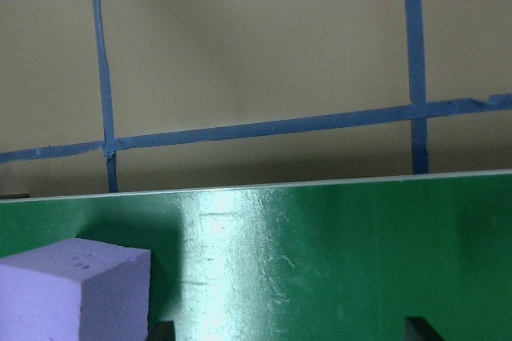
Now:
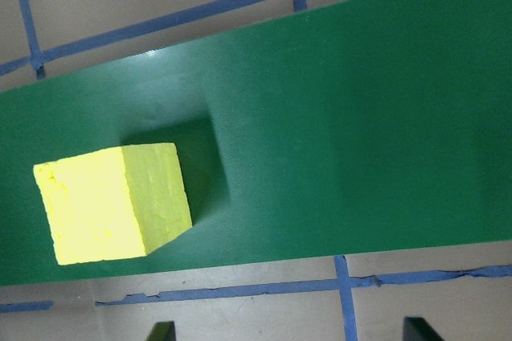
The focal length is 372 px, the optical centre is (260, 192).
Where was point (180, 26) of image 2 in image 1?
[274, 135]
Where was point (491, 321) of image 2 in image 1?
out of view
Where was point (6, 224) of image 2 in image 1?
hidden
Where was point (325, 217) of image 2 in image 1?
out of view
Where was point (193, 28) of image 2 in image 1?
[289, 139]
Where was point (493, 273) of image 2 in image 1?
out of view
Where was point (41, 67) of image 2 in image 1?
[112, 154]
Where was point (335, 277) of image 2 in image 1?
out of view
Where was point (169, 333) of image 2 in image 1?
on the gripper
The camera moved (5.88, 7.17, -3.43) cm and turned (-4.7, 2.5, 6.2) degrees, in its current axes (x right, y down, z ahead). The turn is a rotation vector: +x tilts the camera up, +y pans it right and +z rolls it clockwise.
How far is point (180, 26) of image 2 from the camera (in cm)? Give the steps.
Match in image 1: (274, 135)
Lens distortion: small
With the camera's turn undone = (274, 135) rotated by (4.7, -2.5, -6.2) degrees = (250, 103)
Parallax in y = 103 - 26 = 77 px
Pixels from centre = 103 - 192 = -89 px
Depth = (focal length * move down - pixels from centre * move ahead) / parallax = (372 * 7.17 - (-89) * (-3.43)) / 77 = (2667.24 - 305.27) / 77 = 2361.97 / 77 = 30.7 cm
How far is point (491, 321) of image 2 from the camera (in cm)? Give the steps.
Match in image 1: out of view, so can't triangulate
Depth by eye ≈ 29.7 cm
